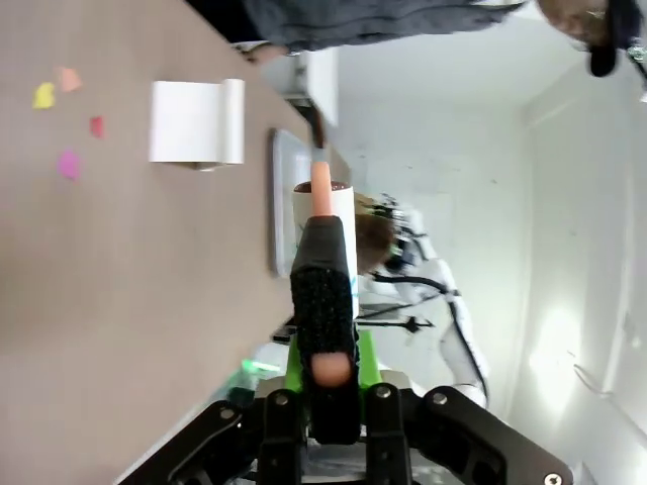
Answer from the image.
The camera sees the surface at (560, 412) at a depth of 8.9 feet.
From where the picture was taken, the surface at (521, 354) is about 12.9 feet away.
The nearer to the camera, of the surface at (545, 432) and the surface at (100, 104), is the surface at (100, 104).
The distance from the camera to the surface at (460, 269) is 13.4 feet.
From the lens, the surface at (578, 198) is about 8.5 feet away.
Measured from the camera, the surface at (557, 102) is 9.0 feet away.
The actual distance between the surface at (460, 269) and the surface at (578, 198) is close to 5.7 feet.
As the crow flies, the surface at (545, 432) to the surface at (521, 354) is 3.8 feet.
